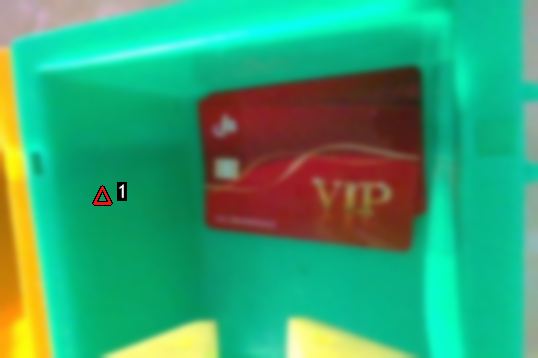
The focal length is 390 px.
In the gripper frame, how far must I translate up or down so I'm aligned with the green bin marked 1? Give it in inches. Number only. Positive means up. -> 0.7
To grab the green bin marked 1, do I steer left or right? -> left
